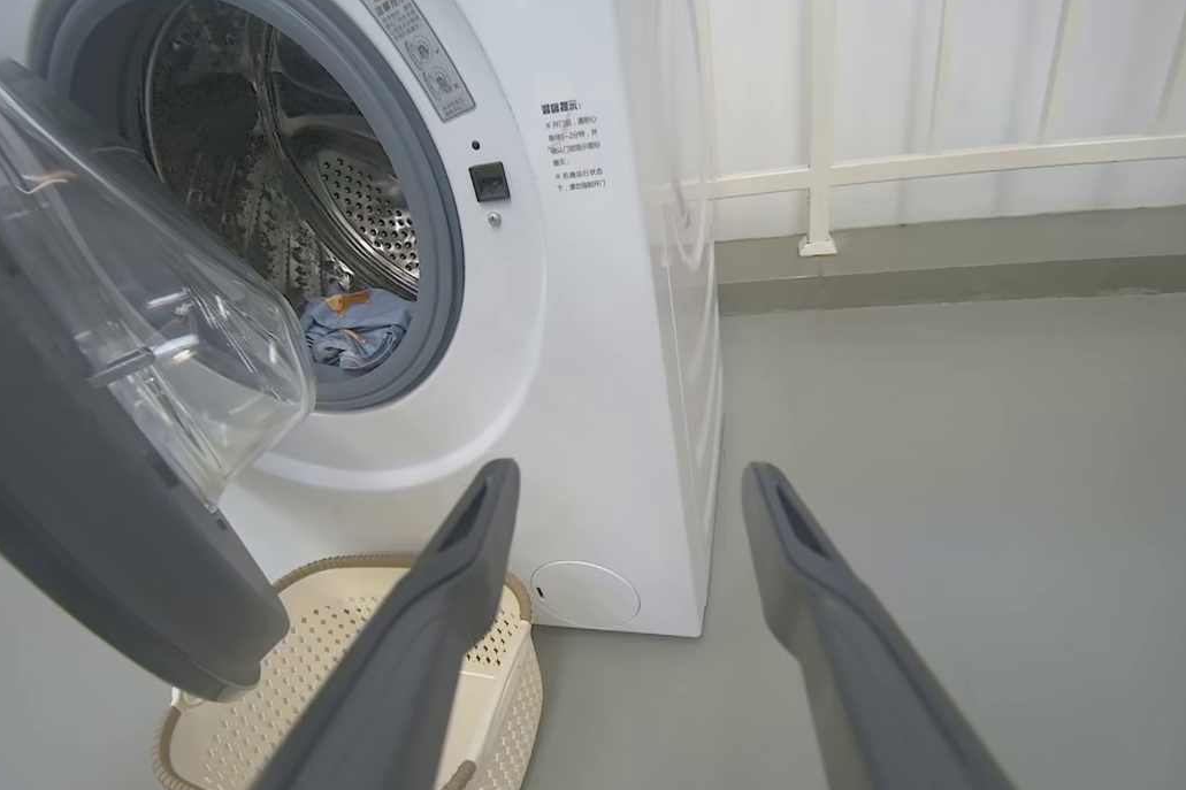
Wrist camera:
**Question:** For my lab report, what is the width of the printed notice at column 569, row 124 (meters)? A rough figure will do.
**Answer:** 0.03 m

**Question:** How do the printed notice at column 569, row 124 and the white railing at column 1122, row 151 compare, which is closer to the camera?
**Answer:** The nearer one is the printed notice.

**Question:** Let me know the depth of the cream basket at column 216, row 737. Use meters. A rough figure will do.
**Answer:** The camera is 0.45 m from the cream basket at column 216, row 737.

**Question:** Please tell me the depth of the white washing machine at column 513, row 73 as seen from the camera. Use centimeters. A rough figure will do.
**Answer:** Roughly 29 cm.

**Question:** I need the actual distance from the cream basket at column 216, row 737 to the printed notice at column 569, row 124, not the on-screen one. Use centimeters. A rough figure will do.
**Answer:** About 55 cm apart.

